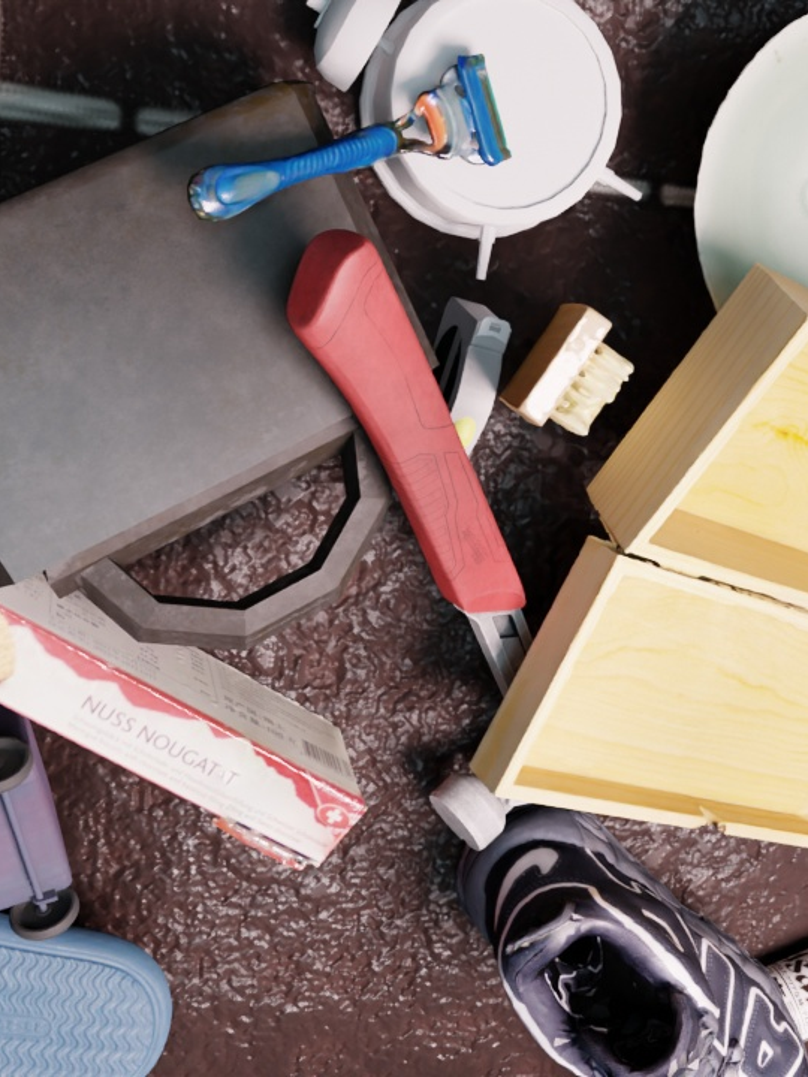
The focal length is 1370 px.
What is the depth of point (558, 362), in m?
0.565
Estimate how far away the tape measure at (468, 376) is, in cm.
60.2
